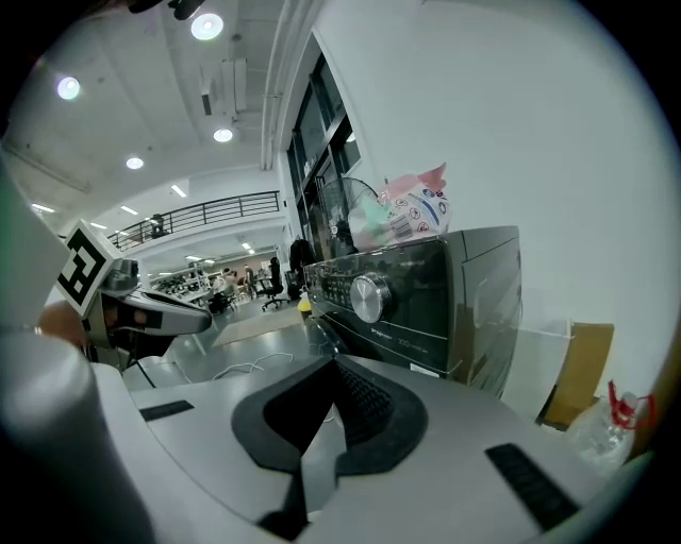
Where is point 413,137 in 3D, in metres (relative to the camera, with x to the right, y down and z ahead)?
(0.472, -0.852, 0.748)

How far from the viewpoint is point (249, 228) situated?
4776 mm

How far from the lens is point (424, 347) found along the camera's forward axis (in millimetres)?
152

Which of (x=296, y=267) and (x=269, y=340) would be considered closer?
(x=269, y=340)

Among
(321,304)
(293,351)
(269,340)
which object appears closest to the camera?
(321,304)

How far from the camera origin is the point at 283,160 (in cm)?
436.6

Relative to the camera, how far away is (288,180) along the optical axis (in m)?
4.507

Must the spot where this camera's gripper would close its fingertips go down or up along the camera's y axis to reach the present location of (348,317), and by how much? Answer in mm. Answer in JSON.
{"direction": "down", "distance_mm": 26}

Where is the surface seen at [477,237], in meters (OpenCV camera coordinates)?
(0.158, -0.043, 0.143)

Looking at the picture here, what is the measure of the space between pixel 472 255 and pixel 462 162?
2.727 ft

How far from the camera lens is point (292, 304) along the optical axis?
3458mm

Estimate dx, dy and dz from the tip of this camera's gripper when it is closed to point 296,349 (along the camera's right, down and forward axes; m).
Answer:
(-0.422, 0.731, 1.479)

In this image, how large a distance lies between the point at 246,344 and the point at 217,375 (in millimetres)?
646

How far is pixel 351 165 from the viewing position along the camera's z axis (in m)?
2.055

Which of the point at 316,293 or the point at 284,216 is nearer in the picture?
the point at 316,293

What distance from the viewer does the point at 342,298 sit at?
0.305 m

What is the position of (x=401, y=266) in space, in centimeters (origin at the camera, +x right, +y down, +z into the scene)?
(7.0, -1.0, 16.6)

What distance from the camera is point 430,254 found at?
135 millimetres

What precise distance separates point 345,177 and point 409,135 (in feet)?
4.565

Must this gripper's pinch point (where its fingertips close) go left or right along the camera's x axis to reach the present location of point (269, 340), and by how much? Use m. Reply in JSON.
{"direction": "left", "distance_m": 0.850}

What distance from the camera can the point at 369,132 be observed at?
3.440 ft

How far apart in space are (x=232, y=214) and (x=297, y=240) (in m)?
2.919

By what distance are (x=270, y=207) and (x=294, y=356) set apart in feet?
16.454

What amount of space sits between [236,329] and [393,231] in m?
3.023

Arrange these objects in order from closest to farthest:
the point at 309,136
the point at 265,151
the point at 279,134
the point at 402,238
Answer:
1. the point at 402,238
2. the point at 309,136
3. the point at 279,134
4. the point at 265,151

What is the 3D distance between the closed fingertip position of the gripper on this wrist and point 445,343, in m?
0.115

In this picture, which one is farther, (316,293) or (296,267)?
(296,267)
